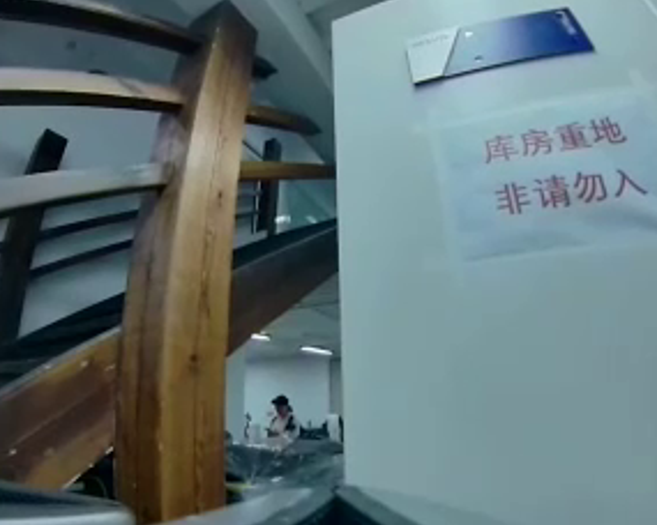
Tell me by how much point (47, 450) is farther from the camera than point (588, 328).
11.3 centimeters
Estimate the distance from the camera to point (496, 500).
28.8 centimeters
Point (144, 226) closer than 30 centimeters to the lens?
No
does point (116, 224) sit closer to the lens than point (217, 194) does
No
Point (588, 328) and point (496, 500): distance?
20.7 centimeters
Camera distance of point (395, 323)?
40.7 centimeters
I want to know how far point (144, 226) is from point (47, 450).
44.7 centimeters
